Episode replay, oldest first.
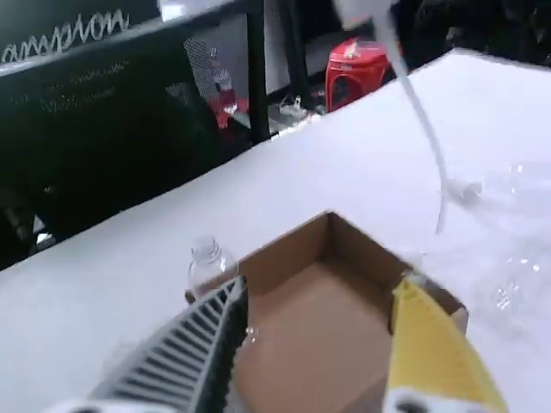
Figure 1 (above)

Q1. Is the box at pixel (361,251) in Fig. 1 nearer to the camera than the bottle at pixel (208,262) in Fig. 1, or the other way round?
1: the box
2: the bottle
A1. 2

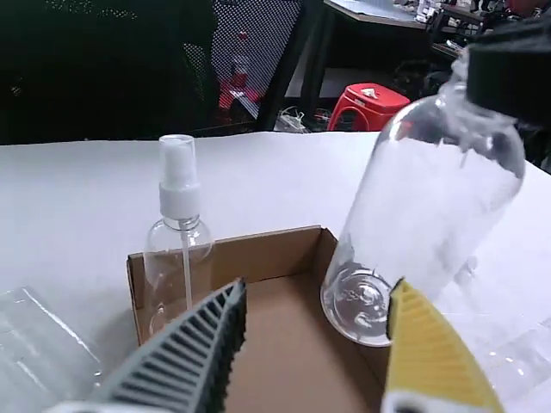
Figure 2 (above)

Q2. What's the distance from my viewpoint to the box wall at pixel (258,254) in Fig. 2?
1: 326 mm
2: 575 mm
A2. 1

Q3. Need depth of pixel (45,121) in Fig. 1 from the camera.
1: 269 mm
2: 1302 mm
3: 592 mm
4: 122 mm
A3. 3

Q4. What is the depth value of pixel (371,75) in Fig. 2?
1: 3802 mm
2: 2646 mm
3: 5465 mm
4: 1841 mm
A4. 2

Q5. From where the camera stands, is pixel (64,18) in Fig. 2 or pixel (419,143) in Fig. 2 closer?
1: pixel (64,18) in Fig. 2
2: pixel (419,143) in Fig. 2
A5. 2

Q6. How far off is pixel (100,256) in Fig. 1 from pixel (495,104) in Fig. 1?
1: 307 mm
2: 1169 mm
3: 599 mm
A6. 3

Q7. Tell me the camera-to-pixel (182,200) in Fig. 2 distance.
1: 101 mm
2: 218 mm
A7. 2

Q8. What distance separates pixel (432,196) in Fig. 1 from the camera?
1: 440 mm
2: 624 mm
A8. 1

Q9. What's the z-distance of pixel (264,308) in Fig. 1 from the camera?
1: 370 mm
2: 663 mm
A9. 1

